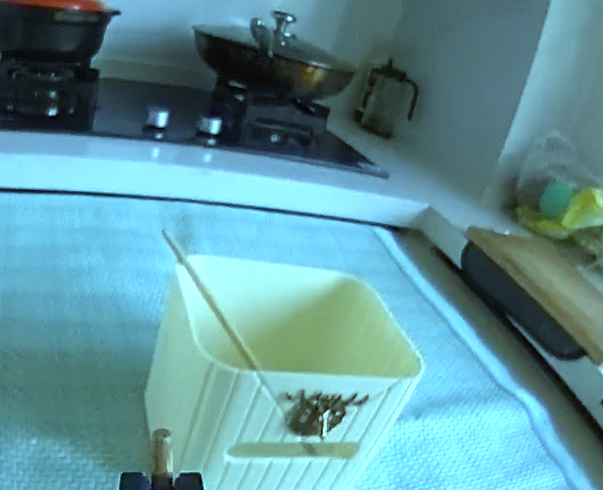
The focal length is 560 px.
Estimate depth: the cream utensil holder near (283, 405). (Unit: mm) 323
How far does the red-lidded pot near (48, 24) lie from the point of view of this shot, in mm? 787
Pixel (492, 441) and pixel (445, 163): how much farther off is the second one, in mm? 714
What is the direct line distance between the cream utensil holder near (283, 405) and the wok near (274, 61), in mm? 720
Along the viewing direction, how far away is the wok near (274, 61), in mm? 918
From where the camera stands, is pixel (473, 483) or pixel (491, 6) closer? pixel (473, 483)
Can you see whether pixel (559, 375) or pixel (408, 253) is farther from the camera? pixel (408, 253)
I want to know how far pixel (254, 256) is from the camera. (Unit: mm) 703
